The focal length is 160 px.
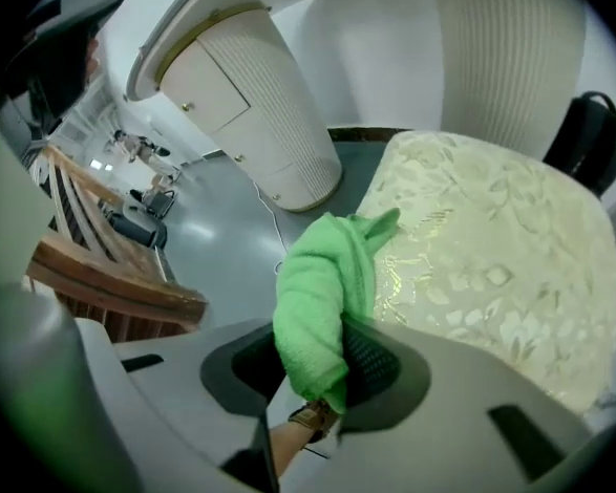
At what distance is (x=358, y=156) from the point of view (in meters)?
0.730

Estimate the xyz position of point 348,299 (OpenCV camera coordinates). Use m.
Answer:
(0.028, 0.037, 0.105)

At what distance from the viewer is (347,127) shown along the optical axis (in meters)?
0.718

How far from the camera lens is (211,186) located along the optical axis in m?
1.413

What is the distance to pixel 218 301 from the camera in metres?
0.754

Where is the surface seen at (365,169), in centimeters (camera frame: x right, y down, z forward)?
(27.5, -37.0, 68.6)

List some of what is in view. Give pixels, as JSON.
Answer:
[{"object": "green cloth", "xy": [321, 298]}, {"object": "cushioned seat", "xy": [483, 234]}]

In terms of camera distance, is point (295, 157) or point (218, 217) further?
point (218, 217)

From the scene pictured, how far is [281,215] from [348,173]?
1.296ft

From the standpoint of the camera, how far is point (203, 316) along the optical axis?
766 mm

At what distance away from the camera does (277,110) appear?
357 millimetres

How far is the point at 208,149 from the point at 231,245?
175.6 centimetres

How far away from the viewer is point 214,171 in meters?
1.579

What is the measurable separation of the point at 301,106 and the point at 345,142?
51.2 centimetres

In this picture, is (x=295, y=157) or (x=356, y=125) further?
(x=356, y=125)

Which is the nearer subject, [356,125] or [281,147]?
[281,147]

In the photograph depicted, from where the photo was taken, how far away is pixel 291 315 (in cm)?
9.0
